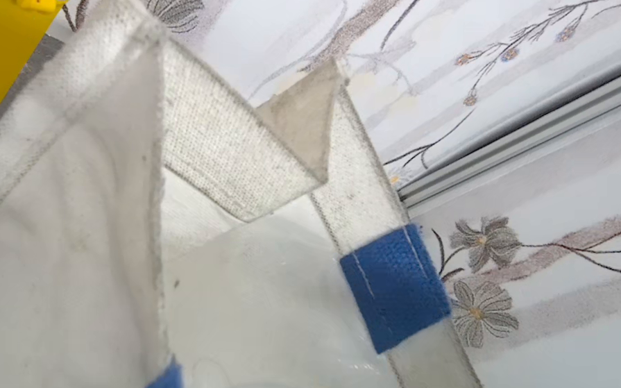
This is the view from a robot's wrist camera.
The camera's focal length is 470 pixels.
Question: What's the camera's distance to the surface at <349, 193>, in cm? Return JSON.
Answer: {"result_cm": 22.1}

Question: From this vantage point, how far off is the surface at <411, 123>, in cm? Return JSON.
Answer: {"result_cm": 77.4}

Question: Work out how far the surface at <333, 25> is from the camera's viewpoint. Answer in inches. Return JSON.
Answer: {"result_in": 22.1}

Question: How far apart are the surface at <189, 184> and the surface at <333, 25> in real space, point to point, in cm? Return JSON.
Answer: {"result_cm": 45.1}

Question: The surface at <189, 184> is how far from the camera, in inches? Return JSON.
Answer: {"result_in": 5.9}

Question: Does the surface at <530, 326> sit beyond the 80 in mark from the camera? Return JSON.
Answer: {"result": false}

